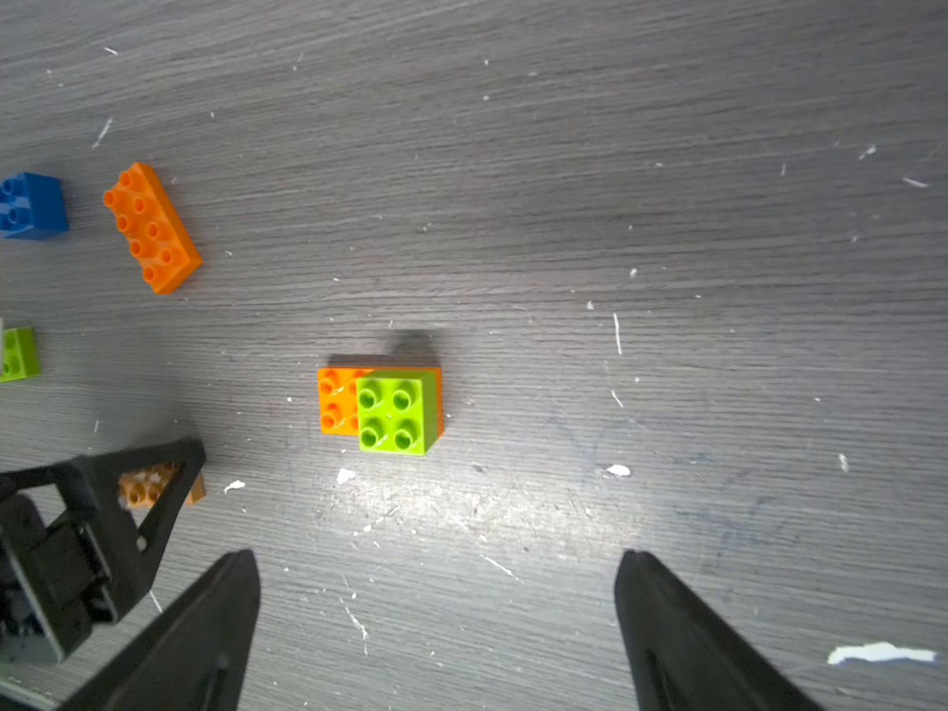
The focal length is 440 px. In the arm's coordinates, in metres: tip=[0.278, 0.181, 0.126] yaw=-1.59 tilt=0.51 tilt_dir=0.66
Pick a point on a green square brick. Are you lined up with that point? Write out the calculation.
Green square brick: at (396, 396)
Going straight down, the gripper lands at: (535, 423)
Offset right in the image ≈ -0.055 m
Offset up in the image ≈ 0.013 m
Image right, in the arm's axes = (cos(yaw), sin(yaw)) = (cos(-1.59), sin(-1.59)) = (-0.019, -1.000)
Image up, in the arm's axes = (-sin(yaw), cos(yaw)) = (1.000, -0.019)
Move = offset right · image right + offset up · image up = -0.055 · (-0.019, -1.000) + 0.013 · (1.000, -0.019) = (0.014, 0.055) m
New position = tip + move = (0.278, 0.181) + (0.014, 0.055) = (0.292, 0.236) m
Distance to move = √(0.014² + 0.055²) = 0.057 m
Lined up (within 0.02 m)? 0.057 ≥ 0.02, so no
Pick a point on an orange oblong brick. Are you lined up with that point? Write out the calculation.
Orange oblong brick: at (161, 247)
Going straight down, the gripper lands at: (535, 423)
Offset right in the image ≈ -0.210 m
Offset up in the image ≈ 0.078 m
Image right, in the arm's axes = (cos(yaw), sin(yaw)) = (cos(-1.59), sin(-1.59)) = (-0.019, -1.000)
Image up, in the arm's axes = (-sin(yaw), cos(yaw)) = (1.000, -0.019)
Move = offset right · image right + offset up · image up = -0.210 · (-0.019, -1.000) + 0.078 · (1.000, -0.019) = (0.082, 0.209) m
New position = tip + move = (0.278, 0.181) + (0.082, 0.209) = (0.360, 0.390) m
Distance to move = √(0.082² + 0.209²) = 0.225 m
Lined up (within 0.02 m)? 0.225 ≥ 0.02, so no
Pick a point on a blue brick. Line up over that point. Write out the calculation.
Blue brick: at (31, 217)
Going straight down, the gripper lands at: (535, 423)
Offset right in the image ≈ -0.295 m
Offset up in the image ≈ 0.095 m
Image right, in the arm's axes = (cos(yaw), sin(yaw)) = (cos(-1.59), sin(-1.59)) = (-0.019, -1.000)
Image up, in the arm's axes = (-sin(yaw), cos(yaw)) = (1.000, -0.019)
Move = offset right · image right + offset up · image up = -0.295 · (-0.019, -1.000) + 0.095 · (1.000, -0.019) = (0.101, 0.293) m
New position = tip + move = (0.278, 0.181) + (0.101, 0.293) = (0.379, 0.474) m
Distance to move = √(0.101² + 0.293²) = 0.310 m
Lined up to begin with (within 0.02 m)? 0.310 ≥ 0.02, so no
